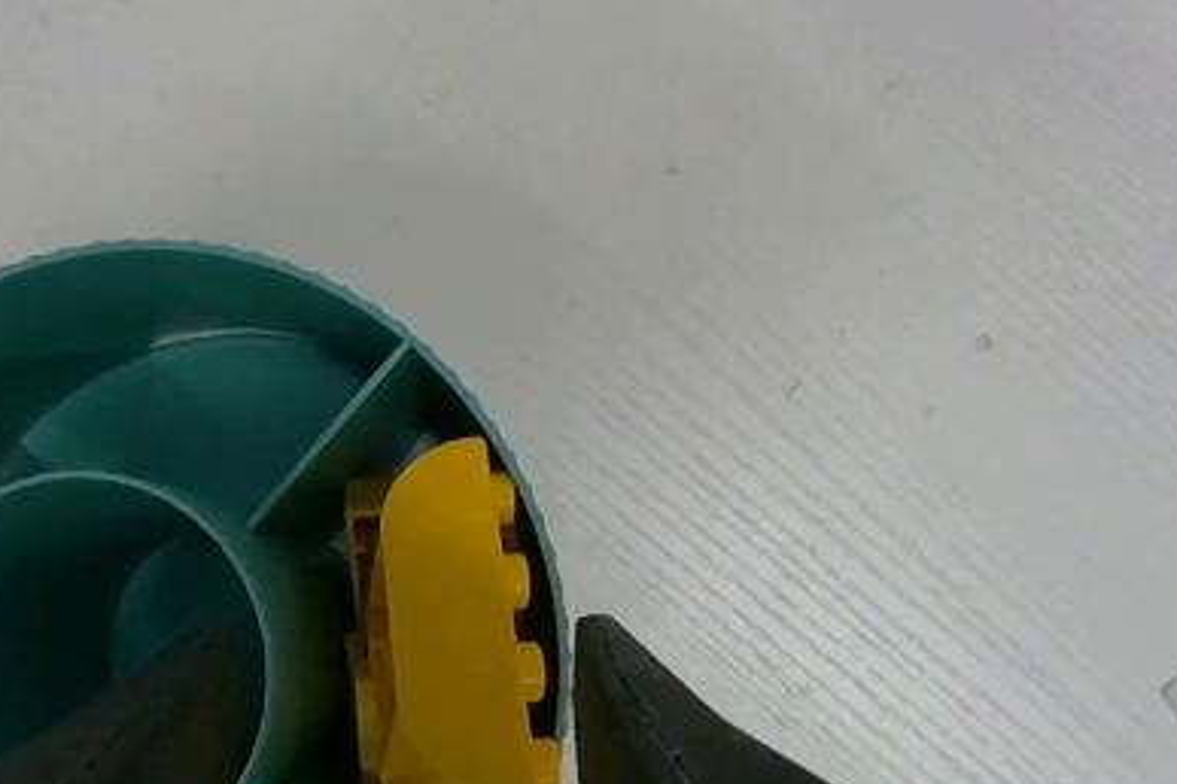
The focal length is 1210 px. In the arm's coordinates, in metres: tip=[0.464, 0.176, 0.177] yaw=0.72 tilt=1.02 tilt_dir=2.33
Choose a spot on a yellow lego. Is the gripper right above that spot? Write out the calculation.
Yellow lego: pixel (457, 764)
Spot straight below the gripper: (426, 651)
Offset right in the picture ≈ 0.005 m
Offset up in the picture ≈ -0.017 m
Picture right, in the arm's axes = (cos(yaw), sin(yaw)) = (cos(0.72), sin(0.72)) = (0.752, 0.659)
Picture up, in the arm's axes = (-sin(yaw), cos(yaw)) = (-0.659, 0.752)
Move = offset right × picture right + offset up × picture up = 0.005 × (0.752, 0.659) + (-0.017) × (-0.659, 0.752) = (0.015, -0.009) m
Target = tip + move = (0.464, 0.176) + (0.015, -0.009) = (0.479, 0.167) m
Distance to move = √(0.015² + (-0.009)²) = 0.017 m
Lined up (within 0.02 m)? 0.017 < 0.02, so yes
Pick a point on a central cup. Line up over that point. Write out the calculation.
Central cup: pixel (53, 588)
Spot straight below the gripper: (426, 651)
Offset right in the picture ≈ -0.075 m
Offset up in the picture ≈ 0.013 m
Picture right, in the arm's axes = (cos(yaw), sin(yaw)) = (cos(0.72), sin(0.72)) = (0.752, 0.659)
Picture up, in the arm's axes = (-sin(yaw), cos(yaw)) = (-0.659, 0.752)
Move = offset right × picture right + offset up × picture up = -0.075 × (0.752, 0.659) + 0.013 × (-0.659, 0.752) = (-0.065, -0.040) m
Target = tip + move = (0.464, 0.176) + (-0.065, -0.040) = (0.399, 0.136) m
Distance to move = √((-0.065)² + (-0.040)²) = 0.076 m
Lined up already (within 0.02 m)? 0.076 ≥ 0.02, so no
